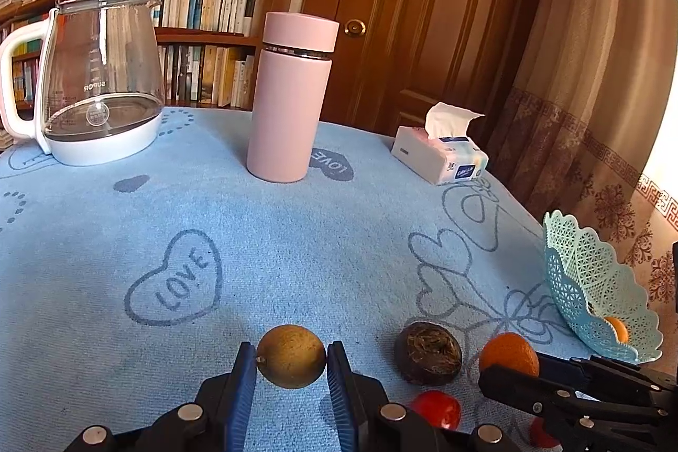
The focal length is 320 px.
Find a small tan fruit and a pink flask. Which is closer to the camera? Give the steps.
Small tan fruit: at (290, 352), depth ≈ 11.9 cm
Pink flask: at (293, 75), depth ≈ 23.6 cm
Depths: 11.9 < 23.6
Closer to the camera: small tan fruit
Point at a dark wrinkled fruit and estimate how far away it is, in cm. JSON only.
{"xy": [426, 354], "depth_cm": 16.3}
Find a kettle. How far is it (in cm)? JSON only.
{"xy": [98, 103], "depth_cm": 24.7}
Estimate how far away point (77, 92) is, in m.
0.237
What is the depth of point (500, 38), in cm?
77.1
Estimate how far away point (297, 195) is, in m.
0.293
